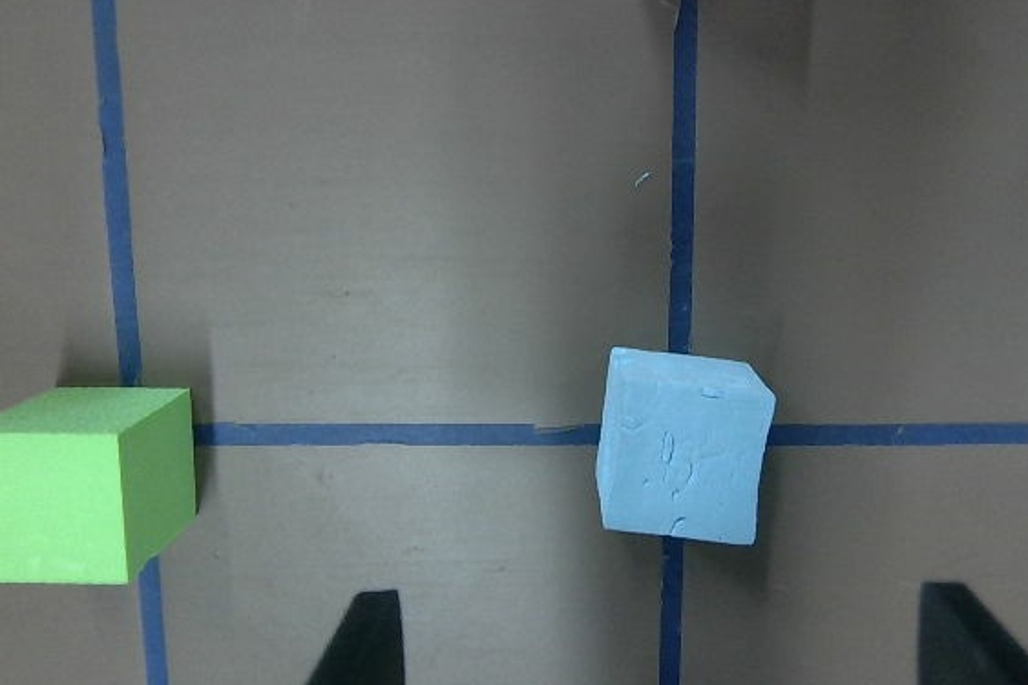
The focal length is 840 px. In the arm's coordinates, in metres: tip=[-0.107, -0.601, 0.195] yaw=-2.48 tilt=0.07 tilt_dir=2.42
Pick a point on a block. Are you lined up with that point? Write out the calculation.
Block: at (95, 461)
Going straight down, the gripper lands at: (613, 357)
Offset right in the picture ≈ -0.200 m
Offset up in the picture ≈ -0.033 m
Picture right, in the arm's axes = (cos(yaw), sin(yaw)) = (cos(-2.48), sin(-2.48)) = (-0.789, -0.614)
Picture up, in the arm's axes = (-sin(yaw), cos(yaw)) = (0.614, -0.789)
Move = offset right × picture right + offset up × picture up = -0.200 × (-0.789, -0.614) + (-0.033) × (0.614, -0.789) = (0.138, 0.149) m
Target = tip + move = (-0.107, -0.601) + (0.138, 0.149) = (0.031, -0.452) m
Distance to move = √(0.138² + 0.149²) = 0.203 m
Lined up (within 0.02 m)? 0.203 ≥ 0.02, so no
